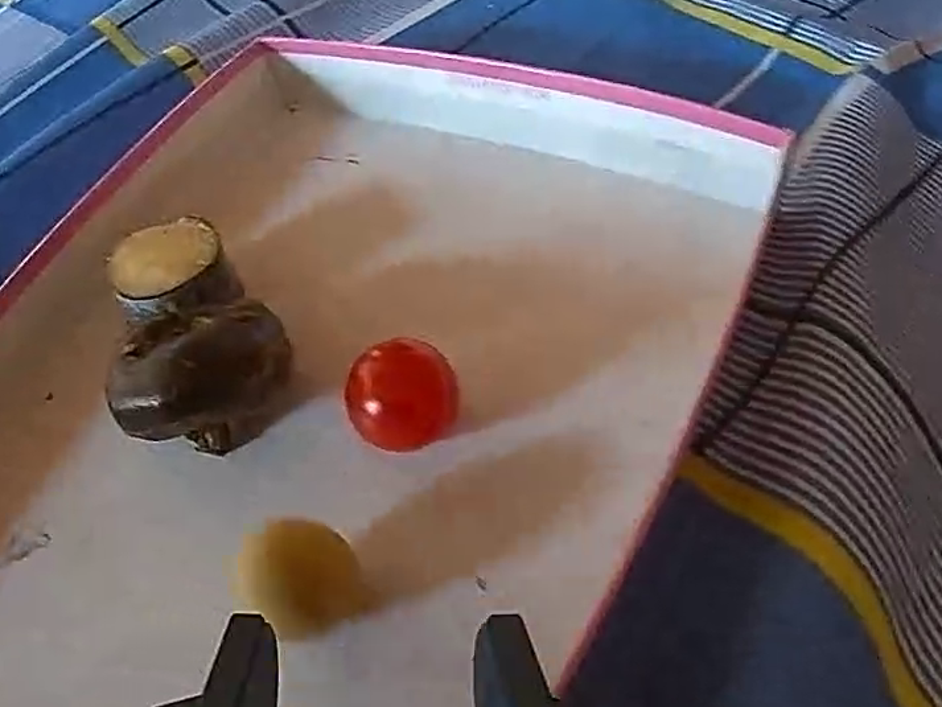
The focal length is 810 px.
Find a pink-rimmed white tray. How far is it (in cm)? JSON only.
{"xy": [556, 227], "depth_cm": 22.1}
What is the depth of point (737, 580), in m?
0.15
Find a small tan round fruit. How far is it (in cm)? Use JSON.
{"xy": [299, 574], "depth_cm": 16.4}
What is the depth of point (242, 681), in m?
0.10
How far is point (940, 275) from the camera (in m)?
0.18
